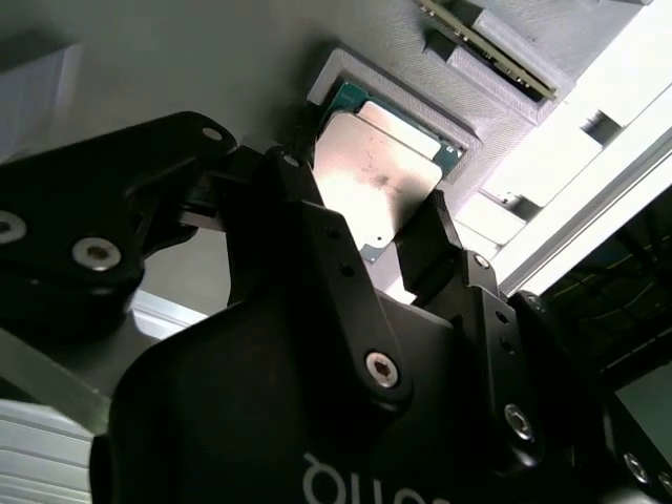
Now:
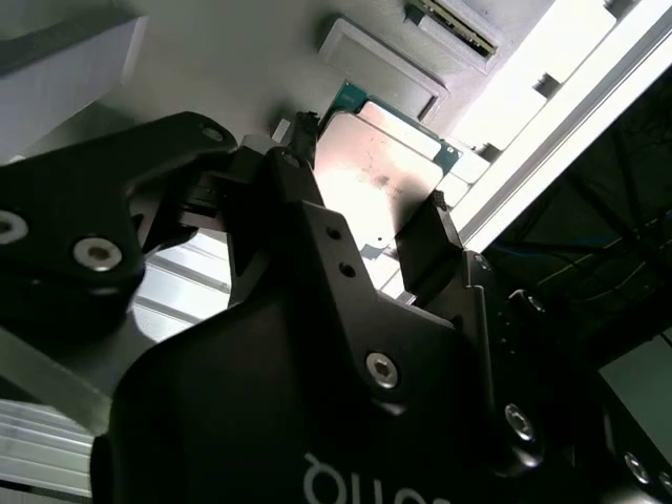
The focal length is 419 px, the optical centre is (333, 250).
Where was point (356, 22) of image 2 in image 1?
[360, 52]
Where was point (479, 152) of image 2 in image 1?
[511, 206]
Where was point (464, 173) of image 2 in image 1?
[493, 233]
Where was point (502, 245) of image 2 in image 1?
hidden
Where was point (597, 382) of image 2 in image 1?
on the gripper
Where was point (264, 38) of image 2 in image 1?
[237, 72]
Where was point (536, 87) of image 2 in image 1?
[585, 129]
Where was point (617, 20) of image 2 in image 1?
out of view
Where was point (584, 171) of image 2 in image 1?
hidden
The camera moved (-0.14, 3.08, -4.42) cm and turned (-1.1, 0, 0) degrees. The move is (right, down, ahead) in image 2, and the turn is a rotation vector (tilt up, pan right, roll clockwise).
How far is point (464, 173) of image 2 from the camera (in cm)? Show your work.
Same point in image 1: (493, 233)
Lens distortion: small
Corrected for the turn = (493, 233) rotated by (1.1, 0, 0) degrees = (493, 225)
Shift in y = 225 - 173 = 52 px
Pixels from centre = 225 - 250 = -25 px
Depth = (focal length * move down - pixels from centre * move ahead) / shift = (419 * 3.08 - (-25) * (-4.42)) / 52 = (1290.52 - 110.5) / 52 = 1180.02 / 52 = 22.7 cm
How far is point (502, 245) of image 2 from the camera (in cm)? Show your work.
Same point in image 1: hidden, so can't triangulate
Depth by eye ~ 120.5 cm
